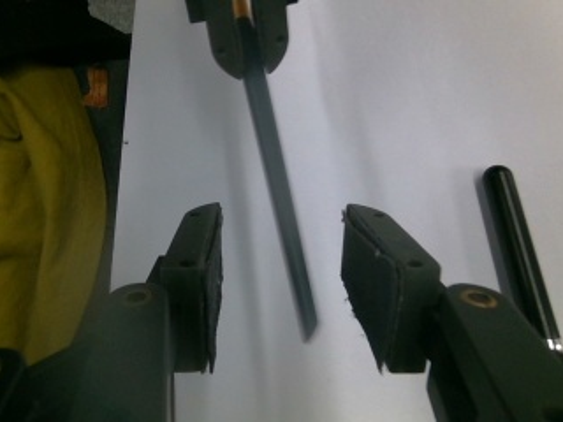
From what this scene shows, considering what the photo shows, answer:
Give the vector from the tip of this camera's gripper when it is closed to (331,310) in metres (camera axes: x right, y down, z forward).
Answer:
(0.023, 0.036, 0.061)

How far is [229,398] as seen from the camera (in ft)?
0.544

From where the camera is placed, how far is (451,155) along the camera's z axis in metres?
0.188

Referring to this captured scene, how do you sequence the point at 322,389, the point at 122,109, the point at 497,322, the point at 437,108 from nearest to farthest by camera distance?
the point at 497,322 < the point at 322,389 < the point at 437,108 < the point at 122,109

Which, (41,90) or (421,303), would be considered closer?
(421,303)

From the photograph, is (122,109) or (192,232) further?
(122,109)

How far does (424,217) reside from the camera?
0.596 feet

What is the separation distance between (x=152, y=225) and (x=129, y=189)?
24 millimetres

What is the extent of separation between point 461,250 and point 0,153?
0.954ft

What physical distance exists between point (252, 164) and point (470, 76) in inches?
4.61

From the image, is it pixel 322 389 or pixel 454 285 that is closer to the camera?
pixel 454 285

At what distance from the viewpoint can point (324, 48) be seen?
0.206 m

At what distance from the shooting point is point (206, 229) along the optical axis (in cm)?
8.9

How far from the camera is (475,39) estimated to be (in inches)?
7.96

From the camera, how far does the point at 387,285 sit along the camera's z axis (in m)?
0.077

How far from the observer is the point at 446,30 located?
204 mm

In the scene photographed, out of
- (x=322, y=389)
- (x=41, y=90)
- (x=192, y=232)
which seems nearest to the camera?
(x=192, y=232)

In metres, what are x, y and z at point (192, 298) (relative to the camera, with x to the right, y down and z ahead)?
(-0.018, 0.017, 0.074)

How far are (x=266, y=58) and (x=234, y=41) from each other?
12 millimetres

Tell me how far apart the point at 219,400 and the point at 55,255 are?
0.154 metres

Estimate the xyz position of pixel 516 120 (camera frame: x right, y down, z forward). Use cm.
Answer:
(11.1, -4.3, 19.1)

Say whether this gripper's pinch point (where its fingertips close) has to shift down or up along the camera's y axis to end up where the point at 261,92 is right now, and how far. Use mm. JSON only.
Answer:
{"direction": "up", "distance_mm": 50}

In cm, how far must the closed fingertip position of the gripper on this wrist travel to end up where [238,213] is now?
7.7

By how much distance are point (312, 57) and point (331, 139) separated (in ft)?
0.160

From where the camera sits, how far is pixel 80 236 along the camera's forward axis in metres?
0.252

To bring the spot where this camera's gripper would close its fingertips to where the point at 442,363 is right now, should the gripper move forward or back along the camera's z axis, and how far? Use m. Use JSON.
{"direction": "back", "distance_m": 0.044}

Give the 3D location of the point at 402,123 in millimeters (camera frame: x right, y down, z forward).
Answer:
(59, -43, 193)
